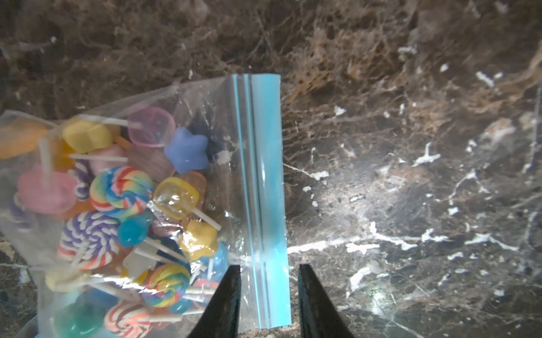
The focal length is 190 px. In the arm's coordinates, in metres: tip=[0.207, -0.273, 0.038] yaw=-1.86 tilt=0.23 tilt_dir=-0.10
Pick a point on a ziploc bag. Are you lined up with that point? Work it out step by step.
Ziploc bag: pixel (170, 157)
Going straight down, the gripper lands at: (270, 241)
Gap right in the picture ≈ -0.052 m
Gap up in the picture ≈ 0.053 m
Picture right, in the arm's axes = (cos(yaw), sin(yaw)) = (cos(-1.86), sin(-1.86)) = (-0.285, -0.958)
Picture up, in the arm's axes = (-sin(yaw), cos(yaw)) = (0.958, -0.285)
Move = gap right · picture right + gap up · picture up = -0.052 · (-0.285, -0.958) + 0.053 · (0.958, -0.285) = (0.066, 0.035) m
Target = tip + move = (0.207, -0.273) + (0.066, 0.035) = (0.273, -0.238) m
Length of the move = √(0.066² + 0.035²) = 0.075 m
Lined up (within 0.02 m)? 0.075 ≥ 0.02, so no
